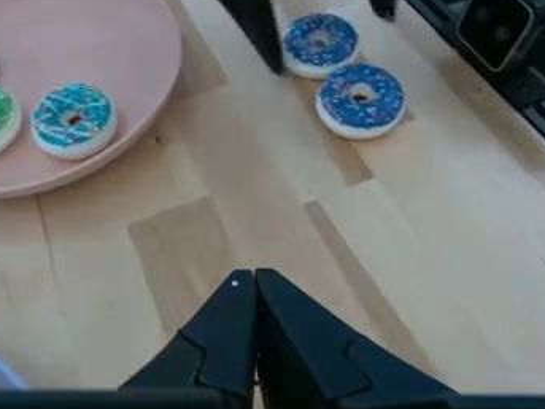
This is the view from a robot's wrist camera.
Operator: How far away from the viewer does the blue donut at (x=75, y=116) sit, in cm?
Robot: 29.1 cm.
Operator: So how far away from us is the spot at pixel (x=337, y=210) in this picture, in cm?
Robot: 27.7 cm.
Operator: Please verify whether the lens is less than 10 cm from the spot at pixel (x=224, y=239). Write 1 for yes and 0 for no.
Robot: 0
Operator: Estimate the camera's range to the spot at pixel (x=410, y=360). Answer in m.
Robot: 0.235 m.
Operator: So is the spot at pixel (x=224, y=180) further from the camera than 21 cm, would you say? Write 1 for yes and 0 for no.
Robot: 1
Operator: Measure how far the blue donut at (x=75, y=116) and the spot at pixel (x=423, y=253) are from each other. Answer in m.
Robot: 0.205 m.
